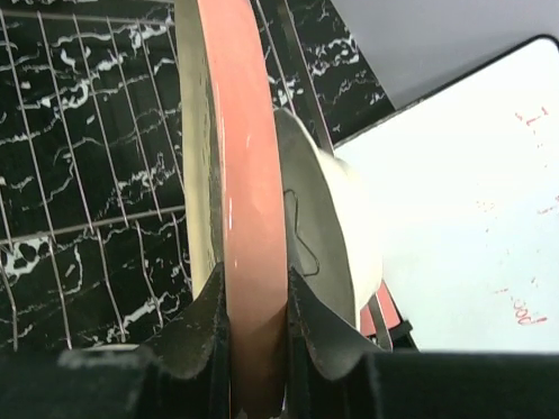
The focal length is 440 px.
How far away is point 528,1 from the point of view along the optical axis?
1.626ft

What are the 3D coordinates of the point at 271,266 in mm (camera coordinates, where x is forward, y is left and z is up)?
(96, 2, -13)

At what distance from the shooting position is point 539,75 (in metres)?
0.498

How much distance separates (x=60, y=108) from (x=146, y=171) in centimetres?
9.4

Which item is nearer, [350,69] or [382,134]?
[382,134]

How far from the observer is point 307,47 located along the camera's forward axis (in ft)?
1.939

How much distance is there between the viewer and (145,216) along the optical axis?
411 mm

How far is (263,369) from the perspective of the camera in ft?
0.322

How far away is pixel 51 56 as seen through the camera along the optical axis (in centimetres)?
39.6

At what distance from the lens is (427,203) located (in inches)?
20.04

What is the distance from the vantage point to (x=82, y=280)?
367mm

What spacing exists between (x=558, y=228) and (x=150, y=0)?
53.8 centimetres

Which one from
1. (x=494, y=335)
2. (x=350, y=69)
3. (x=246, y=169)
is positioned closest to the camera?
(x=246, y=169)

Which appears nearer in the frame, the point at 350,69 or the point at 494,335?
the point at 494,335

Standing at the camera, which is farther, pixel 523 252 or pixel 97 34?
pixel 523 252

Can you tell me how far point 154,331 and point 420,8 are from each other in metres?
0.508

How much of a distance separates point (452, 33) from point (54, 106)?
1.563ft

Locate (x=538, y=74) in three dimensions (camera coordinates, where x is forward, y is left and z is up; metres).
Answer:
(0.498, -0.289, 0.151)

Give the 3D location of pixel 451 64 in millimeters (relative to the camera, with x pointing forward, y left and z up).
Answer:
(585, -226, 191)

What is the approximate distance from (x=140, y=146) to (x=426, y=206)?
321 millimetres

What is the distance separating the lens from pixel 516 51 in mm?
492

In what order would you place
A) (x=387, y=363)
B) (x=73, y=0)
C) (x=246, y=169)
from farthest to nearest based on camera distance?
(x=73, y=0)
(x=246, y=169)
(x=387, y=363)

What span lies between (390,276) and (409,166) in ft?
0.423
